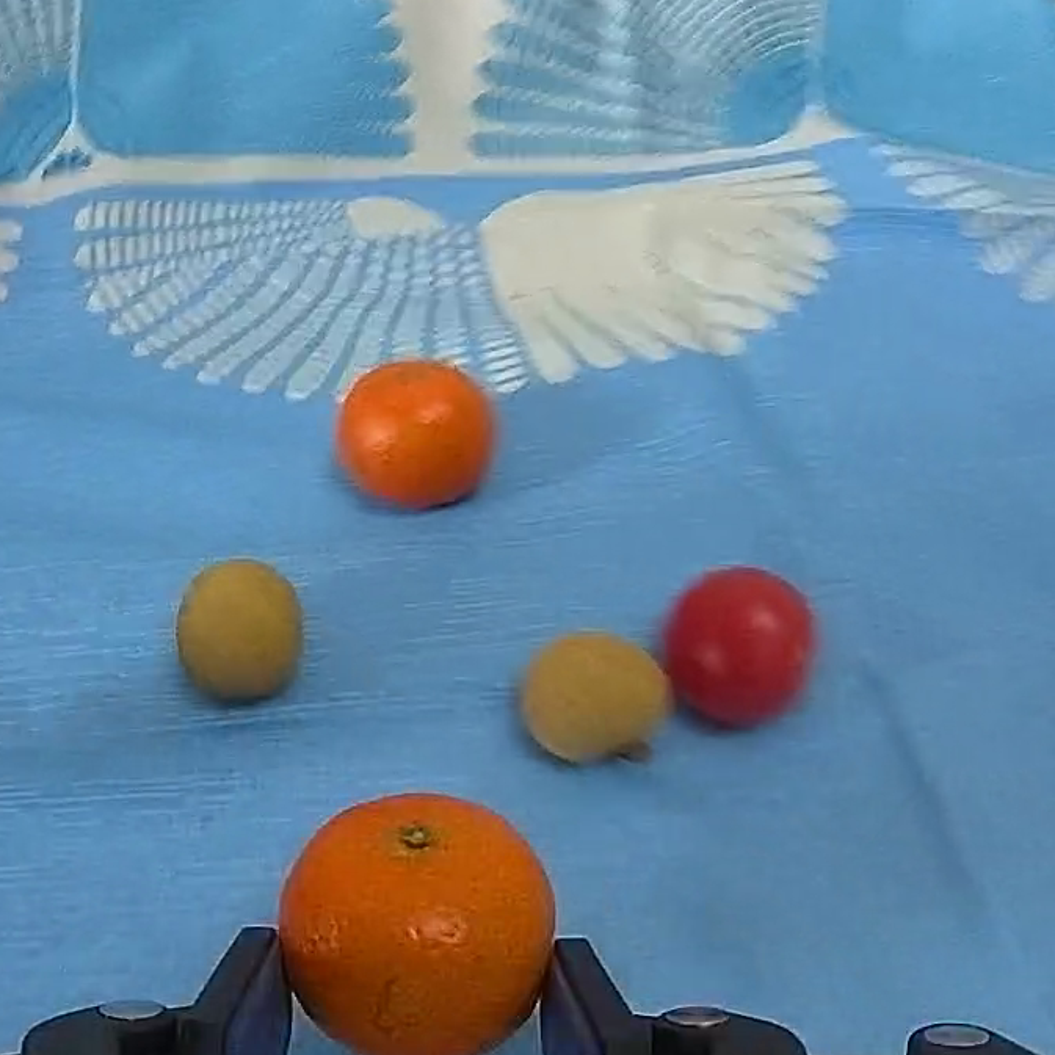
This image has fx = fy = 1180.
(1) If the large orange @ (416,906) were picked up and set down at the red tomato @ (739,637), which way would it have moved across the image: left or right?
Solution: Right
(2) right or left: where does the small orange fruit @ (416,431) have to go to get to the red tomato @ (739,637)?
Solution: Right
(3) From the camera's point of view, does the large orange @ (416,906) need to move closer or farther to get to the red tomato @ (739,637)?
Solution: Farther
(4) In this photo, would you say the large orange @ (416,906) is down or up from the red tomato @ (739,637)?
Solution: Down
